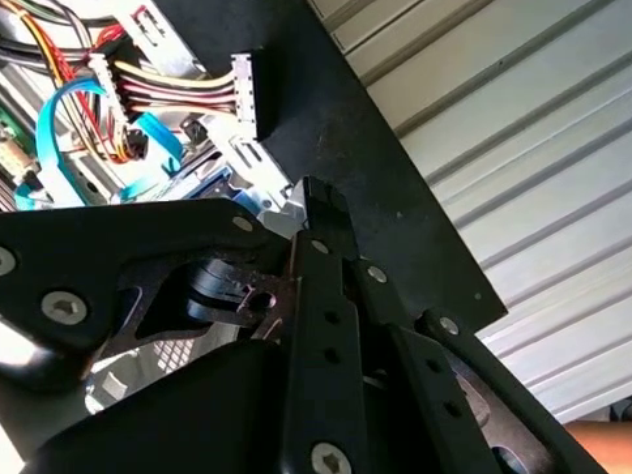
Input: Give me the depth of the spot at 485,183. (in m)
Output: 0.357m.
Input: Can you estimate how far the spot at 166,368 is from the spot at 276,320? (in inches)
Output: 7.9in.
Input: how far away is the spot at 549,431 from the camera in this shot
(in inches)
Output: 4.0in.
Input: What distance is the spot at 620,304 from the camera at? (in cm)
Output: 39.9cm.
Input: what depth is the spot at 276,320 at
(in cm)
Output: 9.8cm.
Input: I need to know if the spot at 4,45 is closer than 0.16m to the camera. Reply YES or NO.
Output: NO.
